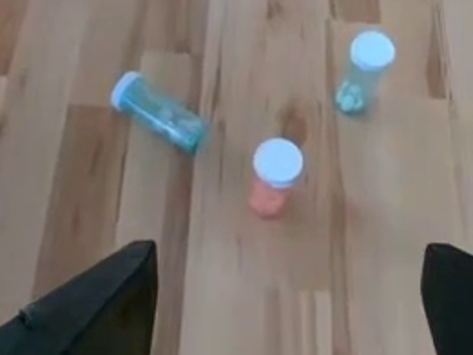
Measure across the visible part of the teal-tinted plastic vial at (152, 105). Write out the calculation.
True size ≈ 6.6 cm
Edge pixels: (116, 83), (202, 137)
Size in pixels = √((202 - 116)² + (137 - 83)²) = 102 px
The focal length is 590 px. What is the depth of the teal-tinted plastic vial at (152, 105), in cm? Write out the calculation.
Distance from the camera = focal length · true size / size in pixels = 590 · 6.6 / 102 = 38.2 cm
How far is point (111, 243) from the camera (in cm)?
35.8
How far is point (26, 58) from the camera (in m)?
0.409
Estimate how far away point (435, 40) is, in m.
0.450
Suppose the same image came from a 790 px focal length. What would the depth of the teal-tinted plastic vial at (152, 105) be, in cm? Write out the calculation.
Distance from the camera = focal length · true size / size in pixels = 790 · 6.6 / 102 = 51.1 cm
